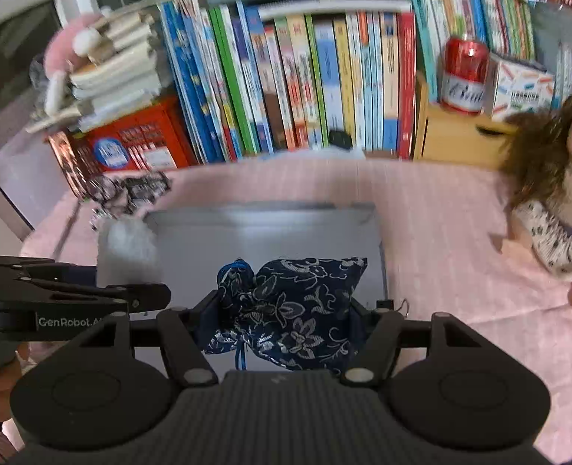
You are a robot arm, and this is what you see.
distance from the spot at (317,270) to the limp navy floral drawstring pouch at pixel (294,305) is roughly 0.8 in
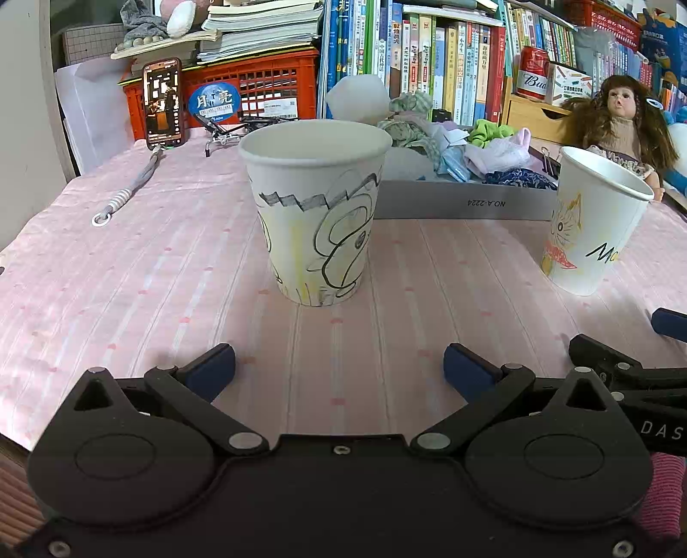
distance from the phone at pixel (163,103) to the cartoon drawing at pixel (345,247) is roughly 19.7 in
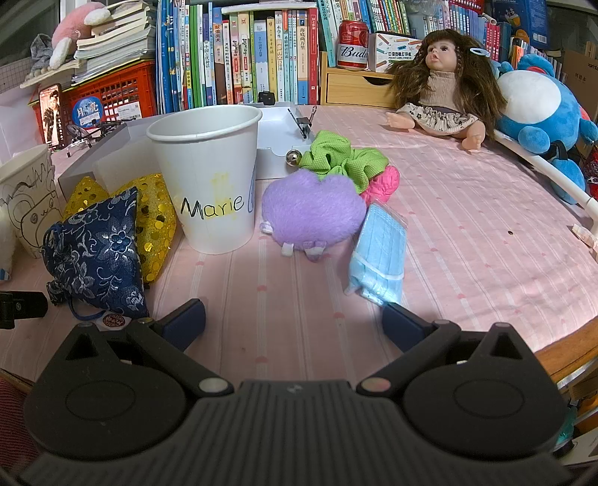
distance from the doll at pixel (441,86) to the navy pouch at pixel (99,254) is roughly 21.3 in
